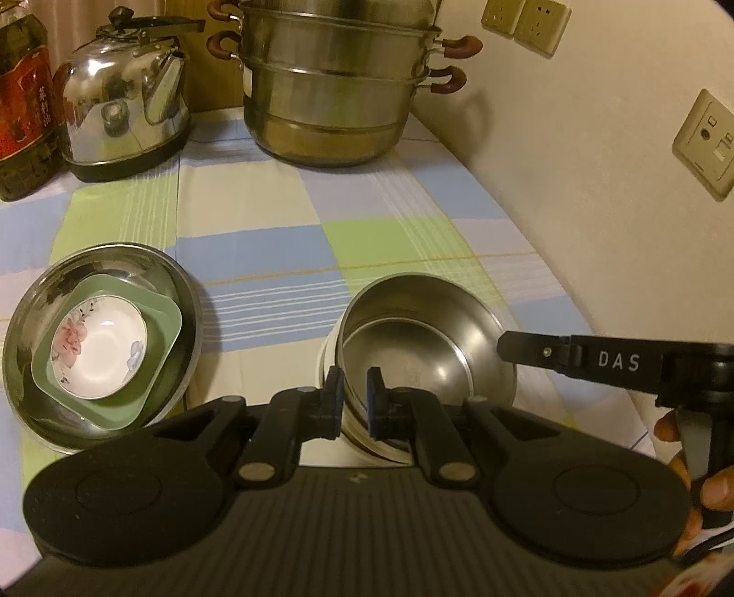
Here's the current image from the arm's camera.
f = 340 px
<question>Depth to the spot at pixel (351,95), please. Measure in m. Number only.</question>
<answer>0.379</answer>
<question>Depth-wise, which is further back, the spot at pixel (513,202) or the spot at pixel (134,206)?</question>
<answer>spot at pixel (513,202)</answer>
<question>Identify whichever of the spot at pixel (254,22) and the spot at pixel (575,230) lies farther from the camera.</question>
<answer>spot at pixel (575,230)</answer>
